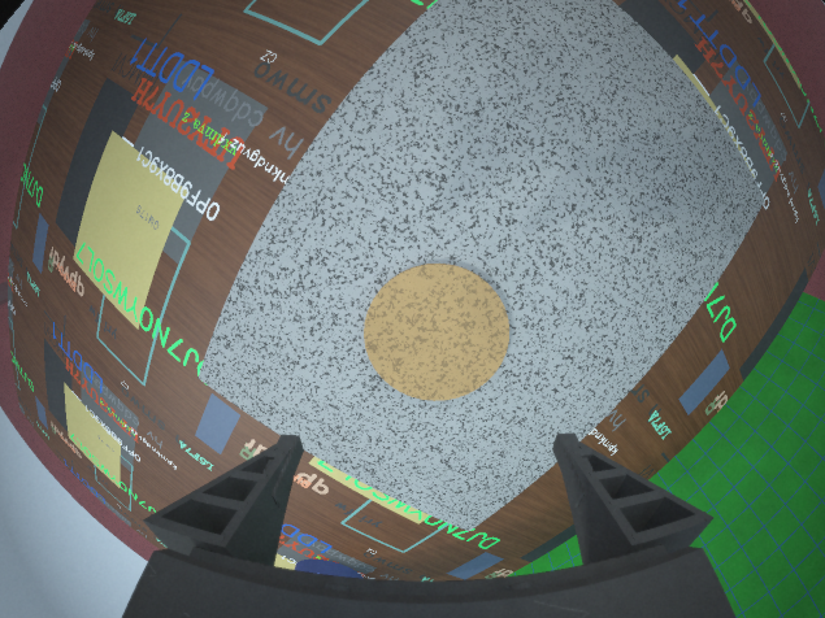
For a student exercise: find the displacement, in the gripper frame, from the fingertips to pixel (443, 34).
Right by 0.009 m; up by 0.180 m; forward by 0.118 m
how far is the hand from the coaster near (437, 331) at the finger tips
Approx. 0.102 m
Looking at the image, is pixel (708, 282) situated on the gripper's left or right?
Right
Is pixel (221, 365) to your left, gripper-wise? True or false?
True
